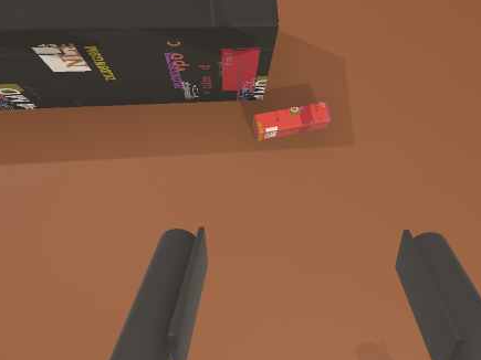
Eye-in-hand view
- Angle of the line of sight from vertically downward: 12°
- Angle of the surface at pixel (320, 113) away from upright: 90°
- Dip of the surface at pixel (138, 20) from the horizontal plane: 1°
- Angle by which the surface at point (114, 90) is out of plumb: 0°
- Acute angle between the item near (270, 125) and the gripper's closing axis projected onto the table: 14°
